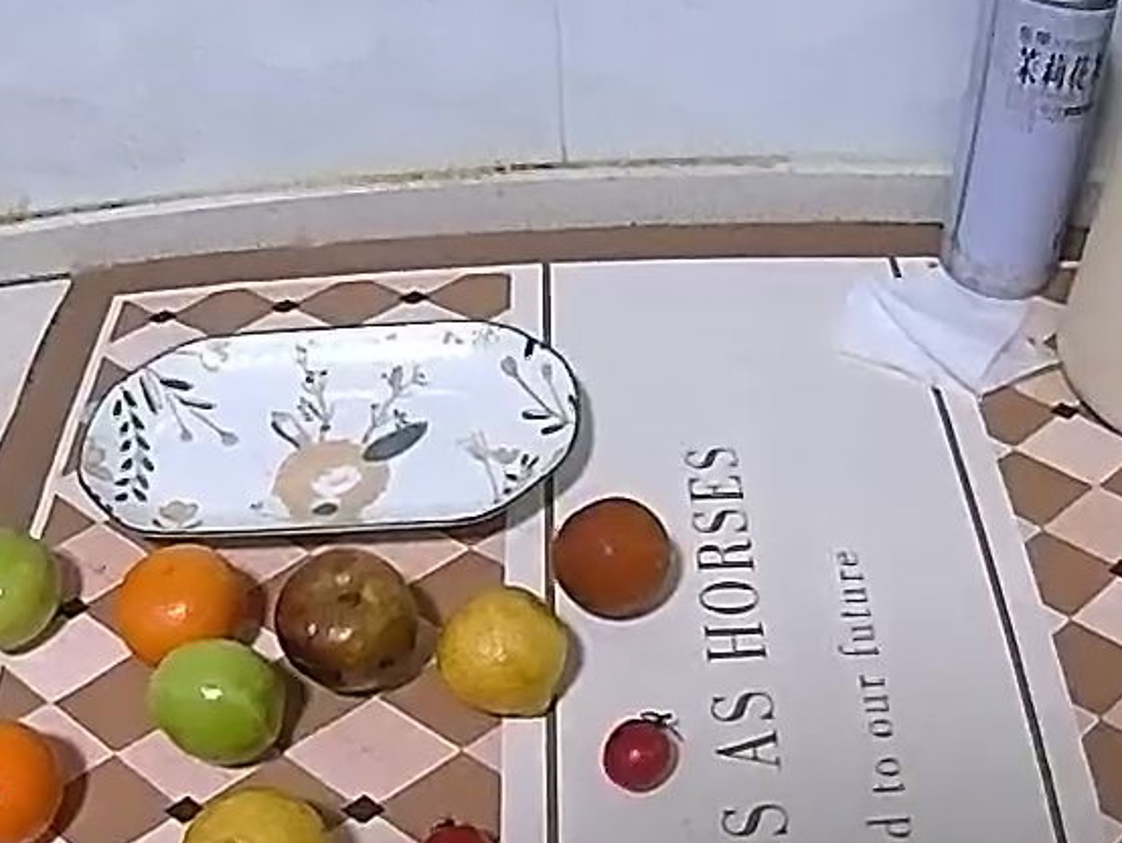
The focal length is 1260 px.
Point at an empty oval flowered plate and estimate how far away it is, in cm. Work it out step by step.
Location: (335, 432)
Edge pixels: (76, 447), (585, 413)
Apparent span = √((585 − 76)² + (447 − 413)²) = 510 px
True span ≈ 28.3 cm
Depth = focal length × true span ÷ apparent span = 1260 × 28.3 ÷ 510 = 69.9 cm
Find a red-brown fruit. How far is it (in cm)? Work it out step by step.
Location: (612, 554)
Edge pixels: (585, 504), (641, 615)
Apparent span = √((641 − 585)² + (615 − 504)²) = 124 px
True span ≈ 5.7 cm
Depth = focal length × true span ÷ apparent span = 1260 × 5.7 ÷ 124 = 57.9 cm
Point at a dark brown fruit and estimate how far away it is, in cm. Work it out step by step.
Location: (345, 615)
Edge pixels: (277, 592), (427, 654)
Apparent span = √((427 − 277)² + (654 − 592)²) = 162 px
True span ≈ 7.3 cm
Depth = focal length × true span ÷ apparent span = 1260 × 7.3 ÷ 162 = 56.8 cm
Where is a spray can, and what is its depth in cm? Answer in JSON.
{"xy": [1033, 114], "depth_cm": 64.3}
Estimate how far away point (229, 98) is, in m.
0.727
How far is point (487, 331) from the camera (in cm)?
69.9
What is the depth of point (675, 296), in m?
0.754
